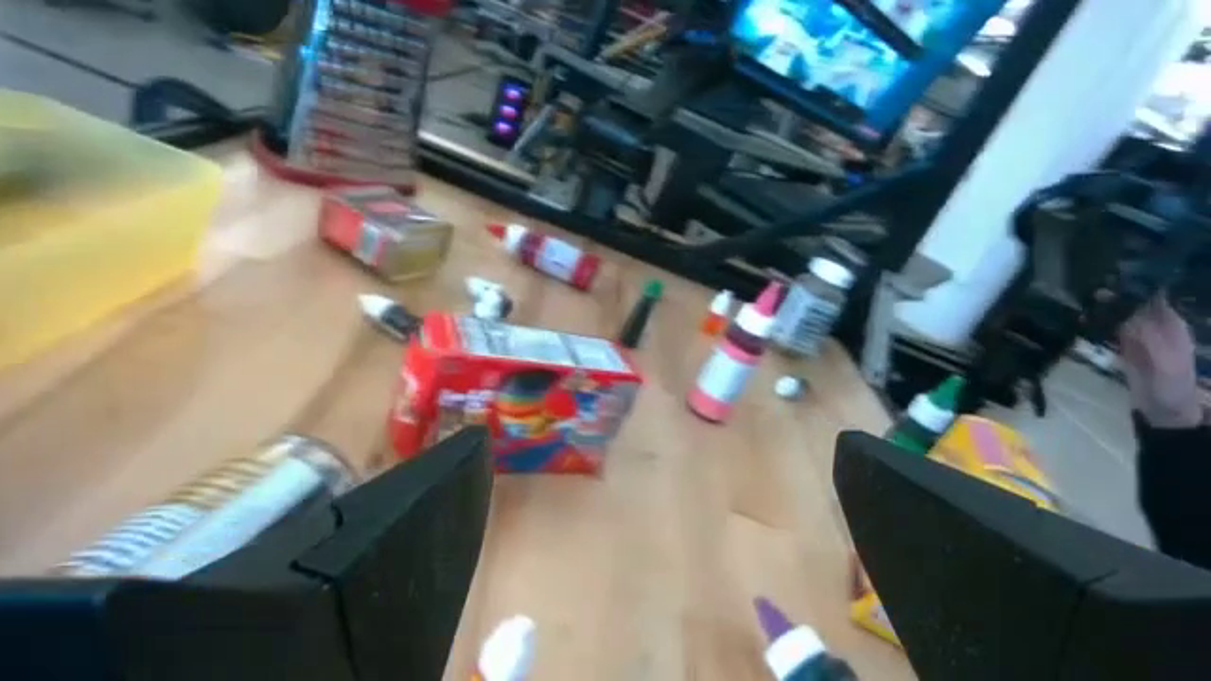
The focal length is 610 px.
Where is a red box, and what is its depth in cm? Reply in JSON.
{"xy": [544, 384], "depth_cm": 29.9}
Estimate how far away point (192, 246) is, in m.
0.333
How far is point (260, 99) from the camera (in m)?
0.542
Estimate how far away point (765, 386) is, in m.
0.503
